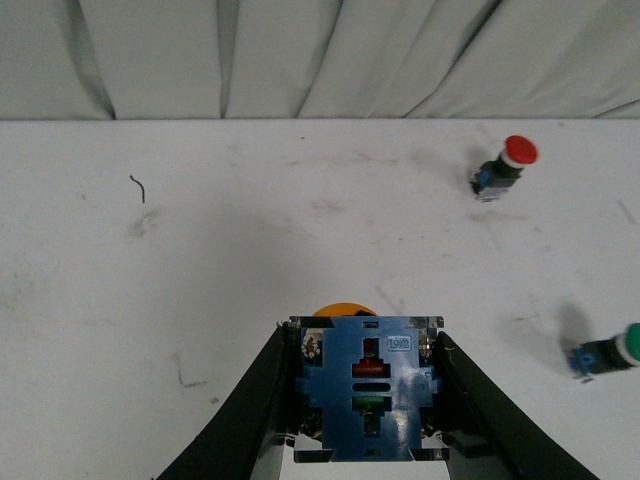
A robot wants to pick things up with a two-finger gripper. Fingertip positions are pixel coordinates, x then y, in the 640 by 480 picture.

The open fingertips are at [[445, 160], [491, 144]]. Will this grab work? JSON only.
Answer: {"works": false, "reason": "slips"}

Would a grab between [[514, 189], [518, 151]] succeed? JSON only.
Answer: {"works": true}

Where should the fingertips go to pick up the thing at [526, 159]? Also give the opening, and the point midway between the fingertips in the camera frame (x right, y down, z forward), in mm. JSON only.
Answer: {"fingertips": [[485, 149], [527, 182]], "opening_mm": 59, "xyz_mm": [205, -88, 438]}

